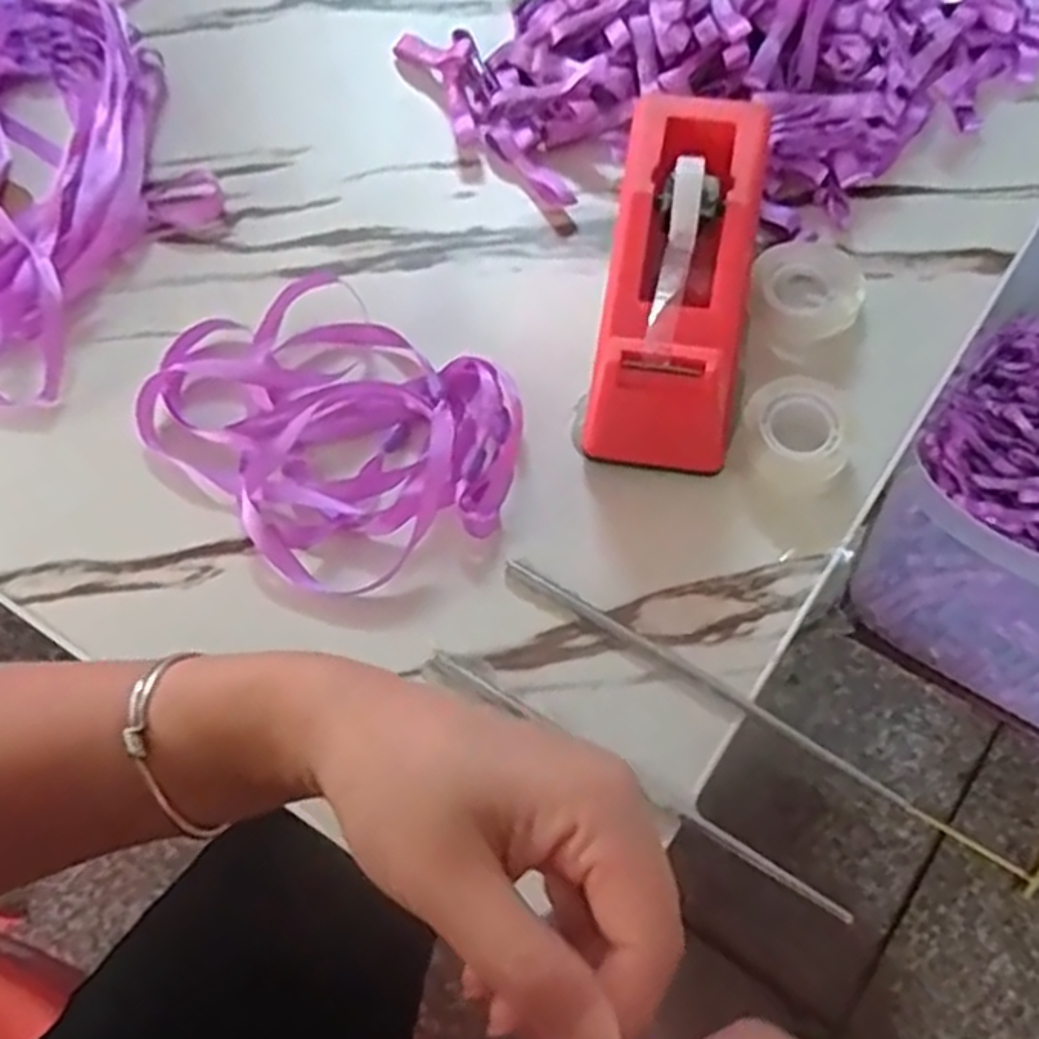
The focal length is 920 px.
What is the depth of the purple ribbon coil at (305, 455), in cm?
40.3
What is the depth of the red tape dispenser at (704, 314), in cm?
39.3
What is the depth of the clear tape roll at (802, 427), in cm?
39.2
